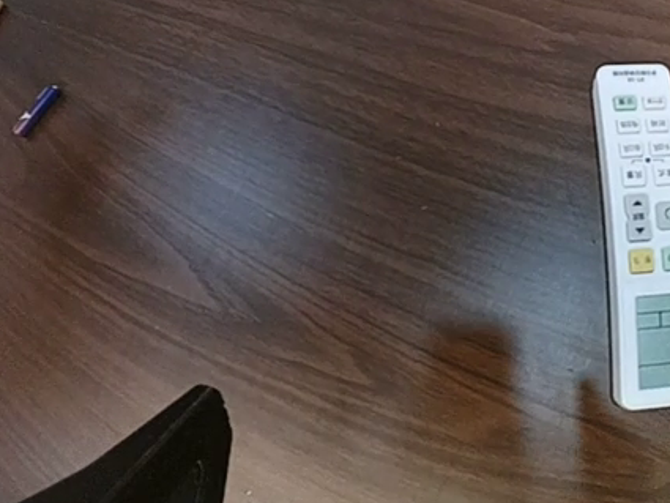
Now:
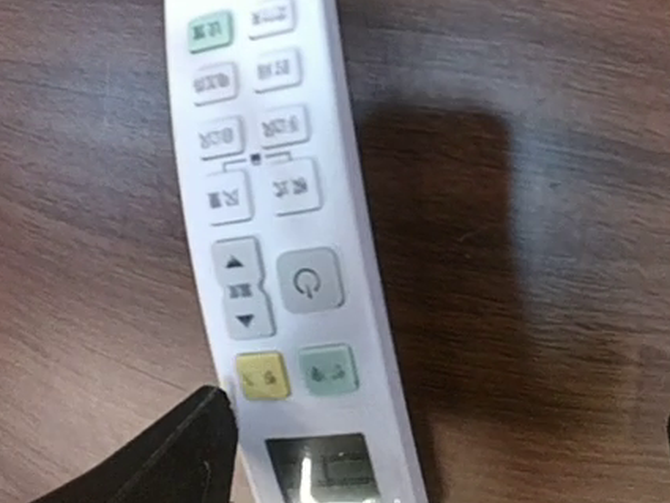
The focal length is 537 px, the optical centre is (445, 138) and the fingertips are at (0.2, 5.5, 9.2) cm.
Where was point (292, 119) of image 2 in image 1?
[666, 144]
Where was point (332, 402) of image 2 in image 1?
out of view
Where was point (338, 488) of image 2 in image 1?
[664, 329]
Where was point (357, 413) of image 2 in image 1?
out of view
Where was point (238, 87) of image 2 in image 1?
[640, 128]
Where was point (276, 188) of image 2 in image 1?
[659, 172]
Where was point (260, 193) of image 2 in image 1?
[650, 174]
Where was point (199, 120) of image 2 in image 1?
[621, 140]
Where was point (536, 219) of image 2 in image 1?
out of view
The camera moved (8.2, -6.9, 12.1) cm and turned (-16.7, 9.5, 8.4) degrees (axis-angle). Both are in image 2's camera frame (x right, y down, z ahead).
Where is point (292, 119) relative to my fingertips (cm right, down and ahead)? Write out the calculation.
Same point in image 1: (666, 144)
Lens distortion: too large to triangulate
Depth by eye ~ 9.8 cm
Right of the camera = (x - centre x) * depth / focal length = (292 - 445) * 9.8 / 537 = -2.8 cm
Down from the camera = (y - centre y) * depth / focal length = (119 - 138) * 9.8 / 537 = -0.3 cm
Offset = (right, down, depth) - fingertips = (-2.8, -0.3, 9.8) - (0.2, 5.5, 9.2) = (-3.0, -5.8, 0.6) cm
Between the fingers? no
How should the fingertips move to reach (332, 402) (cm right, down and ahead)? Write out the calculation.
Same point in image 1: out of view, so can't triangulate
Depth by eye ~ 9.4 cm
Right of the camera ~ -2.2 cm
Down from the camera ~ 5.1 cm
Offset = (right, down, depth) - fingertips = (-2.2, 5.1, 9.4) - (0.2, 5.5, 9.2) = (-2.4, -0.4, 0.2) cm
Between the fingers? maybe
